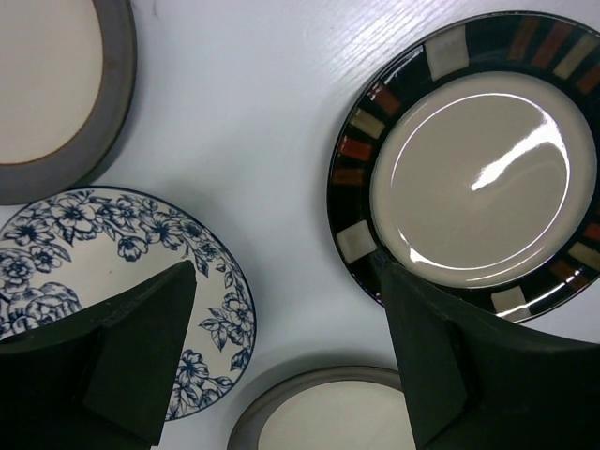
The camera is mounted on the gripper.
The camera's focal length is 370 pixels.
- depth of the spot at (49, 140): 0.256 m
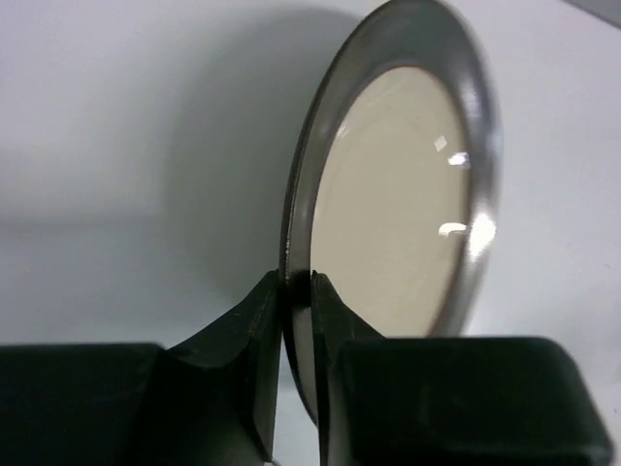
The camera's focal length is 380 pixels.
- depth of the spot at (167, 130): 0.170 m
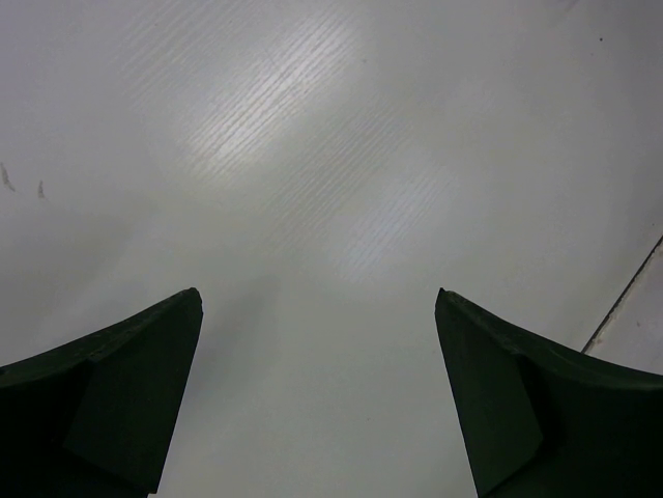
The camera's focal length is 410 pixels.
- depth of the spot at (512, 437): 0.087 m
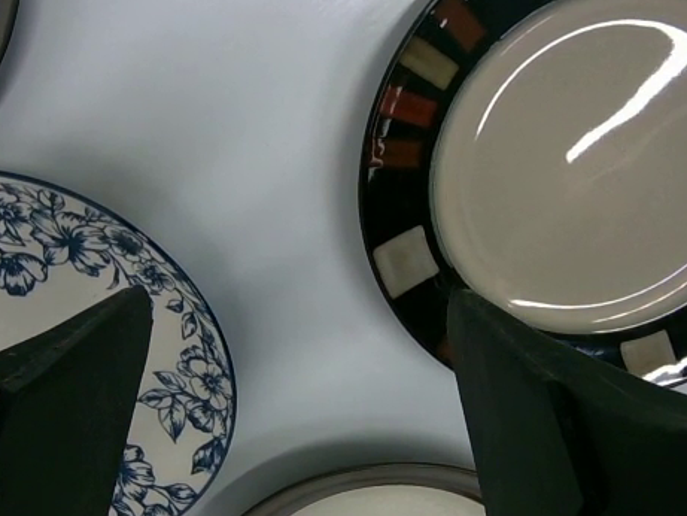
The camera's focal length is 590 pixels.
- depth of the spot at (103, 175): 0.253 m
